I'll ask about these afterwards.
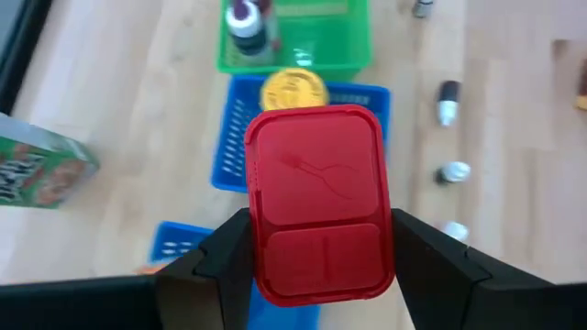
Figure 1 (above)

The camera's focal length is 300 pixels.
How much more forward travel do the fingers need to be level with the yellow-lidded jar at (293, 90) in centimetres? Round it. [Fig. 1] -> 13
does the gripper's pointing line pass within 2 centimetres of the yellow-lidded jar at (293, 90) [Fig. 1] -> No.
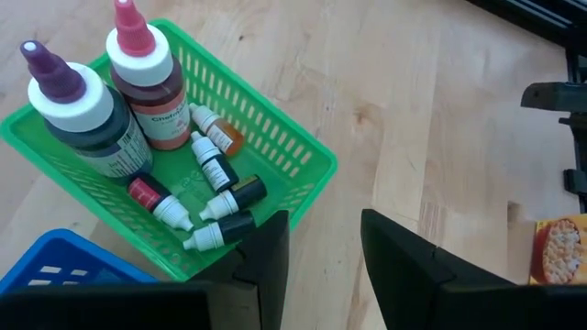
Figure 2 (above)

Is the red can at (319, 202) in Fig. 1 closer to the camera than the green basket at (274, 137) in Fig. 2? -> Yes.
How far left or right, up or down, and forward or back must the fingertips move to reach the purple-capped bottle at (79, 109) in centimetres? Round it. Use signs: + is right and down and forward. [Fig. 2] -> [-10, -4, 2]
